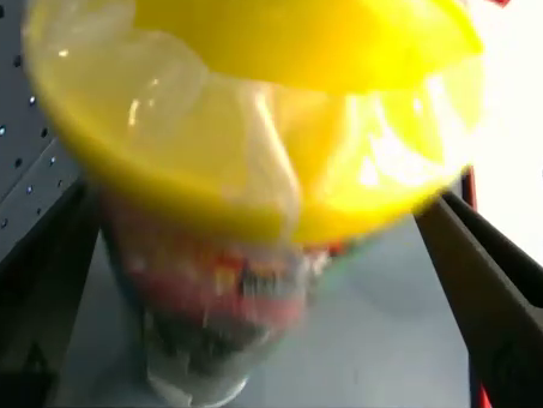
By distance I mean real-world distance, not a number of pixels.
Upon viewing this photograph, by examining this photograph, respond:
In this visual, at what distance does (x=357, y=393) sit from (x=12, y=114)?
24.0 centimetres

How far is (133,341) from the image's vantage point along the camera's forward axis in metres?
0.22

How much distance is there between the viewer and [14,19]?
0.17m

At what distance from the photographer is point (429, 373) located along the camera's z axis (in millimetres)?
242

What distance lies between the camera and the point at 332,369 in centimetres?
23.3

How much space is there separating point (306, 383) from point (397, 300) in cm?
8.3

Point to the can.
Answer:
(243, 174)

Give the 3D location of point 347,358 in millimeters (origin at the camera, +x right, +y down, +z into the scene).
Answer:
(44, 91, 238)

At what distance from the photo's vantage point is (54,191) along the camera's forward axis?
0.24 metres

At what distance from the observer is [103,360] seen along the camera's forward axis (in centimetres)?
20.9

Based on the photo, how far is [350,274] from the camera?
0.891 feet

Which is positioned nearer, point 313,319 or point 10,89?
point 10,89

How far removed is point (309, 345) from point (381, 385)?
0.04 meters

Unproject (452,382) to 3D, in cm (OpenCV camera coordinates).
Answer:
(10.5, 10.4, 24.1)

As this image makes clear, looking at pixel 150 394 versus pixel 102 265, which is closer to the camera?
pixel 150 394

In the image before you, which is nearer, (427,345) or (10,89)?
(10,89)

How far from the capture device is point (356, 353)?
24.1cm
